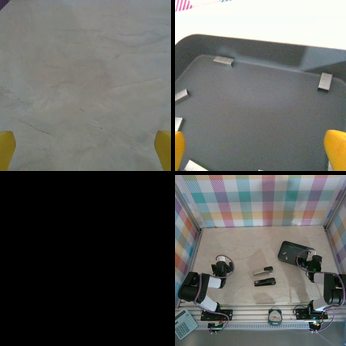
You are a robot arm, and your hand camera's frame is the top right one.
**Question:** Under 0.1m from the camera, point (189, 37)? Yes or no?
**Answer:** No.

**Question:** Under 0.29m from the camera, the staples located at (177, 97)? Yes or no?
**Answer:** Yes.

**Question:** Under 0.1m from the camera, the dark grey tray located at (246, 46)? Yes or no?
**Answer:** No.

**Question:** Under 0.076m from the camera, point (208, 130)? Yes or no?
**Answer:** No.

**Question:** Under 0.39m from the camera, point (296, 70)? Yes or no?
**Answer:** Yes.

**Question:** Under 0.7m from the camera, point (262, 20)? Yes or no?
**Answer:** Yes.

